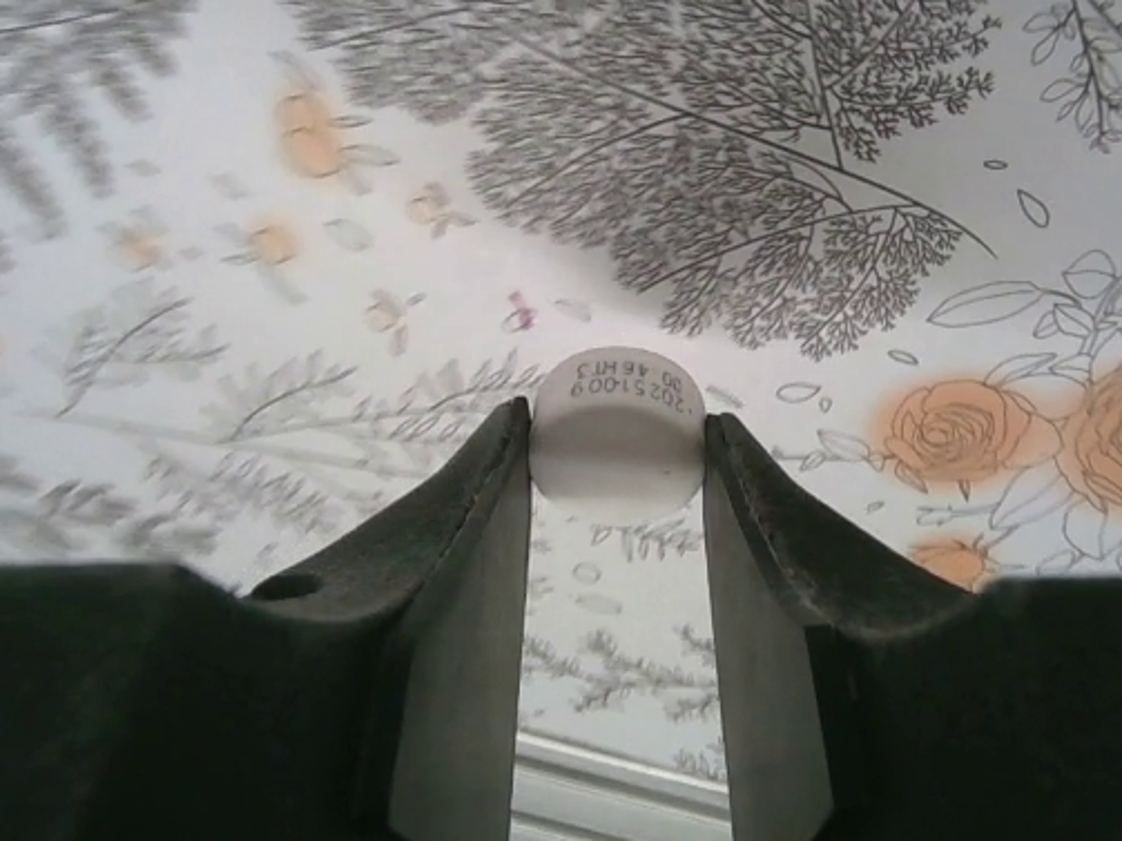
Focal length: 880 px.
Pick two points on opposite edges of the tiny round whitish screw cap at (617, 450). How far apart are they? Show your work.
Physical span ≈ 3.1 cm
Opposite edges: (617, 349), (617, 525)
Span in pixels = 525 - 349 = 176 px
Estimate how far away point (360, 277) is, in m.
0.18
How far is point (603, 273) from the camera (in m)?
0.17
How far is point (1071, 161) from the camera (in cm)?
15.1
